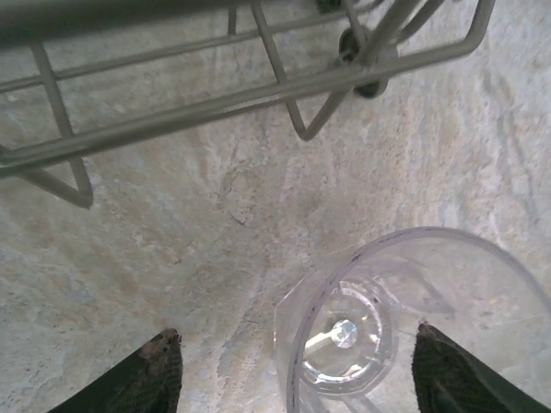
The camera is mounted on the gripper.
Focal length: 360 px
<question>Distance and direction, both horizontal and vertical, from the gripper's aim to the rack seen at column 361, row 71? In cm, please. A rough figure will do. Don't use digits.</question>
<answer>Two centimetres right, seven centimetres up.</answer>
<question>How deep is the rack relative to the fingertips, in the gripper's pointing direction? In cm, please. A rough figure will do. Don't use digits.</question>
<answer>Three centimetres.</answer>
